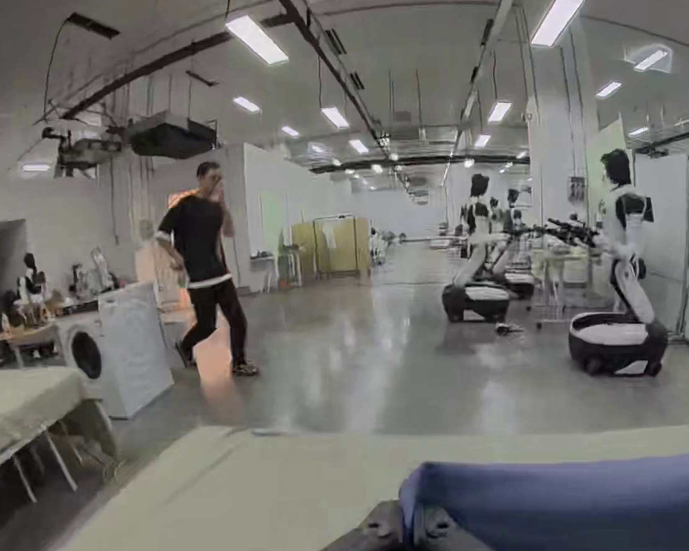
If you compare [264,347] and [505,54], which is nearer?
[264,347]

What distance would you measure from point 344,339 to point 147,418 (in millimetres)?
2005

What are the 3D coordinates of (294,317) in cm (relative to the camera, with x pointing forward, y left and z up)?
(472.9, 66.9, -53.9)

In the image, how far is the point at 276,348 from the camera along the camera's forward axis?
343.8 cm

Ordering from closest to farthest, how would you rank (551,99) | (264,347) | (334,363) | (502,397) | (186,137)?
(502,397), (334,363), (264,347), (551,99), (186,137)

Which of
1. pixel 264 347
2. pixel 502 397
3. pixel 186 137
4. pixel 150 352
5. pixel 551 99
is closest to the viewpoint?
pixel 502 397

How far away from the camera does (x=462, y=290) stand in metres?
3.448

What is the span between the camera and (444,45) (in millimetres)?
6053

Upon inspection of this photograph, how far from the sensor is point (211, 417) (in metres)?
2.054

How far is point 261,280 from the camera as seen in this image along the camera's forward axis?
6934mm

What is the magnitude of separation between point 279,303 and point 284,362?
9.150 feet

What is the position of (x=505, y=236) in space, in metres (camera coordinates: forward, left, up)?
(3.258, -1.554, 0.432)

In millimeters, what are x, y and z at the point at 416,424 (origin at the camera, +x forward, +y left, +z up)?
(1734, -369, -786)

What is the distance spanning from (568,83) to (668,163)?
3.028 metres

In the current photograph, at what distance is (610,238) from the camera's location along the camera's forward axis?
70.02 inches

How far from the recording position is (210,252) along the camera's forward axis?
2650 mm

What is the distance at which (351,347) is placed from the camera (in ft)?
10.630

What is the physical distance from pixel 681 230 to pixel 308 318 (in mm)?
4306

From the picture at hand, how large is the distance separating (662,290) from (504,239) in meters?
1.721

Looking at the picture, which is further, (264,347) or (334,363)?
(264,347)

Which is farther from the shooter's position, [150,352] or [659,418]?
[150,352]

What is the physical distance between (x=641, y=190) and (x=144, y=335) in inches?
188.09

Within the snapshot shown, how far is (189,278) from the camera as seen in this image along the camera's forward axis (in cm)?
260.2
